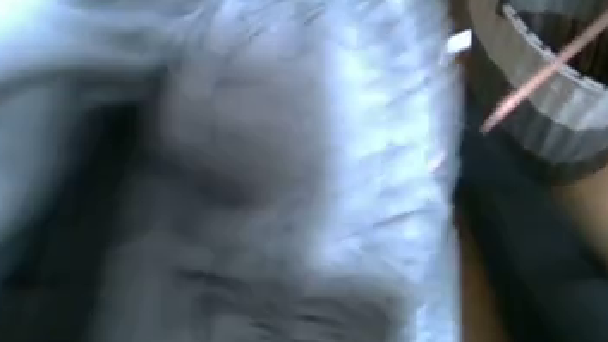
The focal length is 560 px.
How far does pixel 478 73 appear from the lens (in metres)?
1.120

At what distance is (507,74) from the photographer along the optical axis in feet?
3.457

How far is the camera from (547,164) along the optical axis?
116.1 centimetres

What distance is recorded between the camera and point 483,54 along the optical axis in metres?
1.135

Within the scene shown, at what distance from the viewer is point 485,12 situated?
1063 millimetres
